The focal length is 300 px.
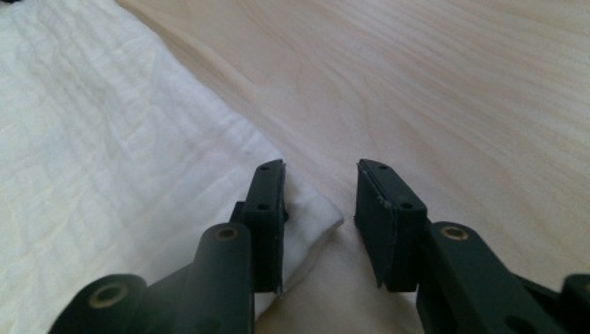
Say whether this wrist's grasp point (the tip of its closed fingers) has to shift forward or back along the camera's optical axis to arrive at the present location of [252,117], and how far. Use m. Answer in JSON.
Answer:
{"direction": "forward", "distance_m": 0.023}

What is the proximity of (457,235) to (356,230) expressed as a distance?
0.123ft

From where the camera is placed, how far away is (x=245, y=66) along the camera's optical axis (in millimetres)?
150

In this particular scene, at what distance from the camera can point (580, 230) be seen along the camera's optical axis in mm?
98

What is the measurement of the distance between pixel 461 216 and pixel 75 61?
19.6cm

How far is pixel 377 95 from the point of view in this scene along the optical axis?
5.21 inches

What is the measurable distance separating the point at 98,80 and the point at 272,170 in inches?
4.69

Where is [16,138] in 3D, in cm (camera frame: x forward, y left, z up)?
(14.8, 13.7, 1.4)

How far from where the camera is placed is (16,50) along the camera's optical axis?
17.1cm

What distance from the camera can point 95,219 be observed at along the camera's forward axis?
12.0 cm

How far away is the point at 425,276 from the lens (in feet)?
0.225

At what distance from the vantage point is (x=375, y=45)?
0.145 metres

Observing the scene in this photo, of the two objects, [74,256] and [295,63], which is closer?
[74,256]

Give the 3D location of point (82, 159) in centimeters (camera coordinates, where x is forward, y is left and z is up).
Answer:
(13.6, 9.6, 0.4)

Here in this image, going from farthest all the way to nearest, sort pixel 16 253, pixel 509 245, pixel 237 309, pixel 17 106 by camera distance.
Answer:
pixel 17 106 → pixel 16 253 → pixel 509 245 → pixel 237 309

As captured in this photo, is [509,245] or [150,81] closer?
[509,245]

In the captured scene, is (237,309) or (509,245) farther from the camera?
(509,245)

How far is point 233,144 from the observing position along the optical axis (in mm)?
109

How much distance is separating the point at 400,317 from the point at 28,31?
242 millimetres

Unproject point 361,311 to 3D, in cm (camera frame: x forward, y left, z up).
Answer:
(9.7, -2.2, -4.6)

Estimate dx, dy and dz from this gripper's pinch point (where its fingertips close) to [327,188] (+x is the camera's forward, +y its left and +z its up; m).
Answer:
(0.004, -0.004, 0.000)

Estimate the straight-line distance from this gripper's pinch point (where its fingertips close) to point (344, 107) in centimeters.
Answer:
4.1

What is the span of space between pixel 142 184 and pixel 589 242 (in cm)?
15.0

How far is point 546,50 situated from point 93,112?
0.684ft

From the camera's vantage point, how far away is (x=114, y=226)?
0.113 meters

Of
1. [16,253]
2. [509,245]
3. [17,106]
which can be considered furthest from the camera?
[17,106]

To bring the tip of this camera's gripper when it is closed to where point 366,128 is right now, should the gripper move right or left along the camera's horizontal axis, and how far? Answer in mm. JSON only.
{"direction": "right", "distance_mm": 21}
